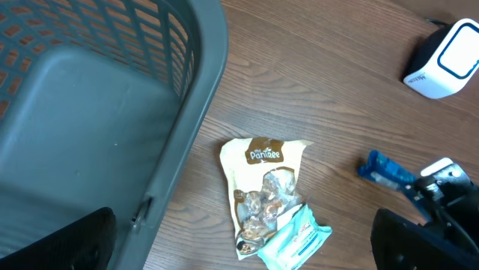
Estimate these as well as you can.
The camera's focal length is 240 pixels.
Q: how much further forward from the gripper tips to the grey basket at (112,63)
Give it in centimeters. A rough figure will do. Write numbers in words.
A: thirty-three centimetres
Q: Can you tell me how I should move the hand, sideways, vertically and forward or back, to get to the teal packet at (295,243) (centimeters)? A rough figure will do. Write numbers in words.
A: nine centimetres to the right, then twenty-seven centimetres down, then twenty-two centimetres forward
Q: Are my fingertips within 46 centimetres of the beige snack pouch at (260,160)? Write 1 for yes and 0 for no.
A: 1
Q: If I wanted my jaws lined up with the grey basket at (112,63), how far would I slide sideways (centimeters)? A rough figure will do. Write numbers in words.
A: twenty-one centimetres to the left
